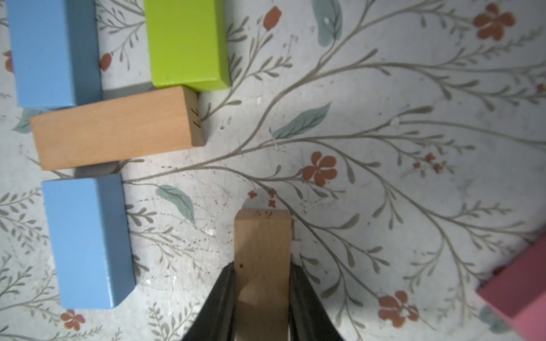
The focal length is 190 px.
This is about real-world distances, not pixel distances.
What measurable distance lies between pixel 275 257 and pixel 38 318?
0.501ft

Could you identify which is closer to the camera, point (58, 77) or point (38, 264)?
point (58, 77)

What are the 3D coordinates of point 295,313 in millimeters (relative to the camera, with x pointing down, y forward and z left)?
(54, 75, -12)

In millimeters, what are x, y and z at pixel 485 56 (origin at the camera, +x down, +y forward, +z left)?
(-44, 82, -95)

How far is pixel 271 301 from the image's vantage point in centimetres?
8.3

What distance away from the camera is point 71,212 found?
89 mm

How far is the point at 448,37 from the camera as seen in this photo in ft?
0.269

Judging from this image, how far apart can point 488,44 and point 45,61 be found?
0.192 m

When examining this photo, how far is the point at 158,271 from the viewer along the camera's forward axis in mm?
105

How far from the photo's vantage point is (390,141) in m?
0.088

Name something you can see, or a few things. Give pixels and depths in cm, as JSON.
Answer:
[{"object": "loose tan block", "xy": [261, 236], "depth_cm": 8.3}]

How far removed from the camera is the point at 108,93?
0.098m

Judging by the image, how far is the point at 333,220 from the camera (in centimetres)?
9.4

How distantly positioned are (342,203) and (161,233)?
9.5 cm

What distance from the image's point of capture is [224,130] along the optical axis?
3.72 inches

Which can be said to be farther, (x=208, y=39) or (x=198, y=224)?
(x=198, y=224)

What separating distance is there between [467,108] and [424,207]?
0.145 feet
